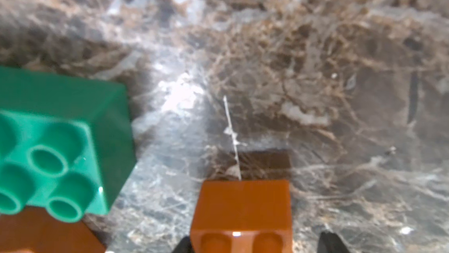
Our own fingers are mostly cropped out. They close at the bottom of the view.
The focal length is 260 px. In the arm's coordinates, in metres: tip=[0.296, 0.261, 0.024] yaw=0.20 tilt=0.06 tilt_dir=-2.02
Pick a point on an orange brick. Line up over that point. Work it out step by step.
Orange brick: pixel (243, 207)
Going straight down, the gripper lands at: (261, 248)
Gap right in the picture ≈ -0.007 m
Gap up in the picture ≈ 0.018 m
Picture right, in the arm's axes = (cos(yaw), sin(yaw)) = (cos(0.20), sin(0.20)) = (0.980, 0.199)
Picture up, in the arm's axes = (-sin(yaw), cos(yaw)) = (-0.199, 0.980)
Move = gap right · picture right + gap up · picture up = -0.007 · (0.980, 0.199) + 0.018 · (-0.199, 0.980) = (-0.010, 0.016) m
Target = tip + move = (0.296, 0.261) + (-0.010, 0.016) = (0.286, 0.277) m
Length of the move = √((-0.010)² + 0.016²) = 0.019 m
Lined up to begin with (within 0.02 m)? 0.019 < 0.02, so yes
